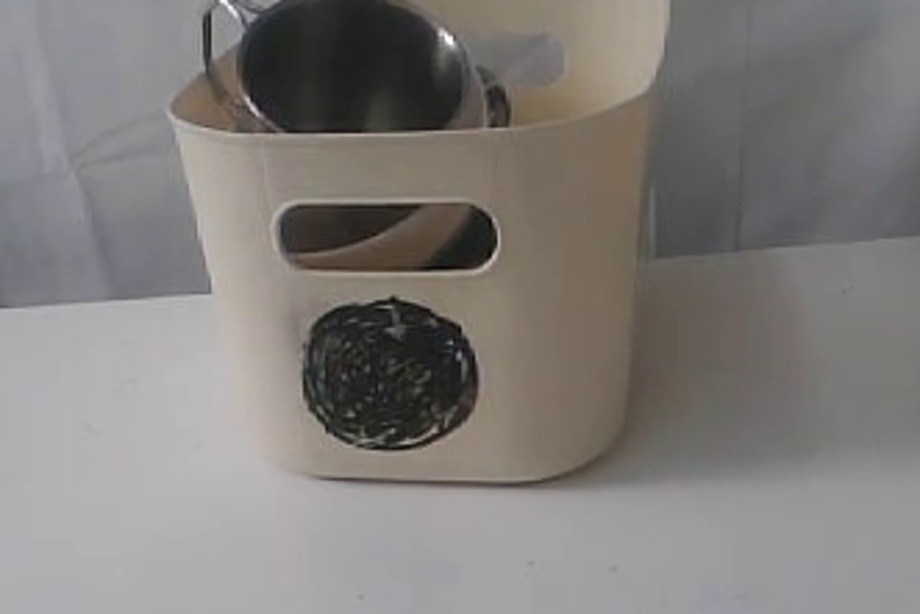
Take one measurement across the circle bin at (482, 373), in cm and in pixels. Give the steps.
Real span ≈ 15.6 cm
Edges: (198, 220), (637, 231)
Span in pixels = √((637 − 198)² + (231 − 220)²) = 439 px
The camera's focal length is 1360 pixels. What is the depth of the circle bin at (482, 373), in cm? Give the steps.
Distance = focal length × real span ÷ span in pixels = 1360 × 15.6 ÷ 439 = 48.3 cm
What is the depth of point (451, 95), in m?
0.502
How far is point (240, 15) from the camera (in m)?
0.521
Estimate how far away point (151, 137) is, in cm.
75.9
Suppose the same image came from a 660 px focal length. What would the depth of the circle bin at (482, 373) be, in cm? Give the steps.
Distance = focal length × real span ÷ span in pixels = 660 × 15.6 ÷ 439 = 23.5 cm
